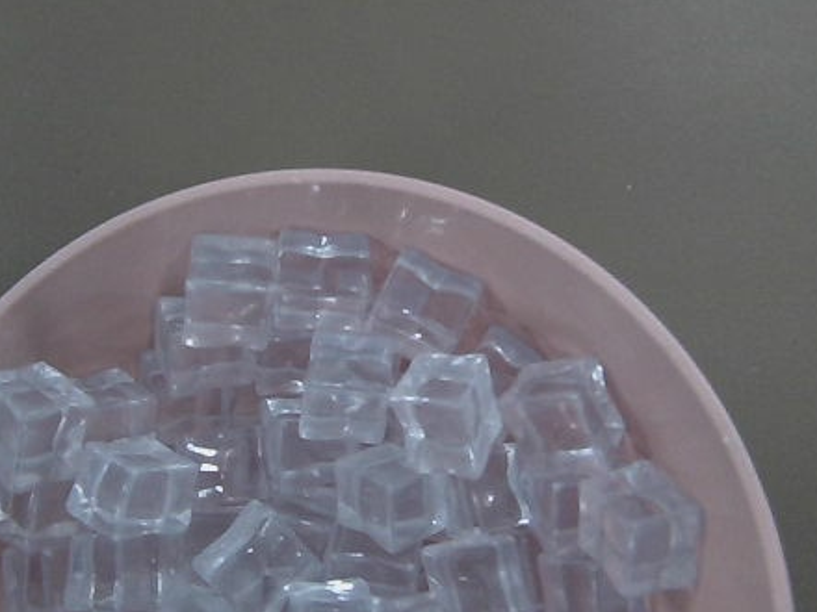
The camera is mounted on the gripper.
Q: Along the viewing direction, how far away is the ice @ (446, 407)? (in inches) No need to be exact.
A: Its depth is about 9 in.
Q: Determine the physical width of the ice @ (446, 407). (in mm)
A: Looks like 25 mm.
